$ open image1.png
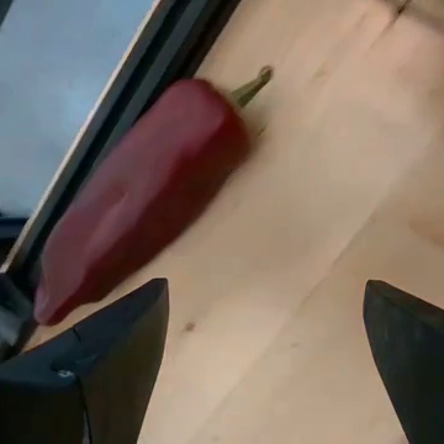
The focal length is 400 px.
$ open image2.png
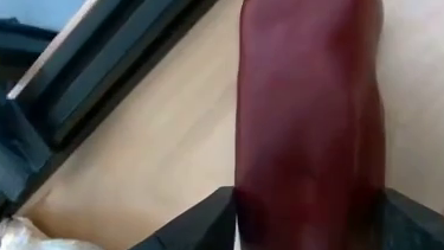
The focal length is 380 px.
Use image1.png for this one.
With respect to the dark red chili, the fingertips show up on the right side of the frame.
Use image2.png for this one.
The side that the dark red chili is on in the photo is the right.
